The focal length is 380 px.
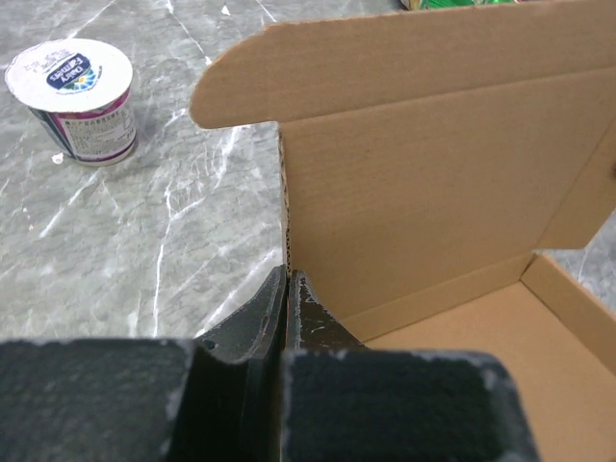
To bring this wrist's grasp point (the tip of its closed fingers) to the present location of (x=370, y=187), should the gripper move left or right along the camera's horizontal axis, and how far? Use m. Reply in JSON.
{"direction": "right", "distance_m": 0.032}

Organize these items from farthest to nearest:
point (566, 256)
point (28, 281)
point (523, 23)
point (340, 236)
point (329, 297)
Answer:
point (566, 256)
point (28, 281)
point (329, 297)
point (340, 236)
point (523, 23)

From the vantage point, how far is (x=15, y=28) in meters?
0.347

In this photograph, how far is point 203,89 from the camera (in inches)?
4.26

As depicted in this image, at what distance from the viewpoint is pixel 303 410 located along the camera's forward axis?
0.100 feet

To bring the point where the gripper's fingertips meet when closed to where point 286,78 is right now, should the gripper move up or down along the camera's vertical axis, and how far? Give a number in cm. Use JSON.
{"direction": "up", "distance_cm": 6.4}

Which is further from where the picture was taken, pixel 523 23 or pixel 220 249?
pixel 220 249

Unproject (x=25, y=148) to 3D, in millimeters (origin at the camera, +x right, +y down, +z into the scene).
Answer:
(-213, -64, 282)

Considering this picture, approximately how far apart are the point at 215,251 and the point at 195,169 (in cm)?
7.5

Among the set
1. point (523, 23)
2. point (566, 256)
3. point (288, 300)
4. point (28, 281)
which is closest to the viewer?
point (288, 300)

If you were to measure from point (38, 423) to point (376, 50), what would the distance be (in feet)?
0.402

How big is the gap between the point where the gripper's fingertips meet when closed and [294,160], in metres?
0.047

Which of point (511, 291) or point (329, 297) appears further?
point (511, 291)

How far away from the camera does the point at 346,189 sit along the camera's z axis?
151 millimetres

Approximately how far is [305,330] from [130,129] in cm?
25.0

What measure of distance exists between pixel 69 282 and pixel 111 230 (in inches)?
1.69

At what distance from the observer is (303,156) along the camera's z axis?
5.24 inches

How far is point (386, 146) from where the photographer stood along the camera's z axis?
0.145 meters

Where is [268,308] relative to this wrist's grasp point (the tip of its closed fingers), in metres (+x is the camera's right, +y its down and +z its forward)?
(-0.004, 0.002, -0.049)

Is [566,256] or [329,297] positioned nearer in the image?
[329,297]

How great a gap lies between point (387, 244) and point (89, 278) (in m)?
0.188

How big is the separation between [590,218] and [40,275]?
13.79 inches

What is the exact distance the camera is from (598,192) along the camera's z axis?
0.725 feet

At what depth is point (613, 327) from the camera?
244 mm

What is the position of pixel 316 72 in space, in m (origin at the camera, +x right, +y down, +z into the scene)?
(0.003, -0.049, 0.115)

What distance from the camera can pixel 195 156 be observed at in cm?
30.5

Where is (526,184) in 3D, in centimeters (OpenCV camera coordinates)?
(11.6, -2.6, 19.7)
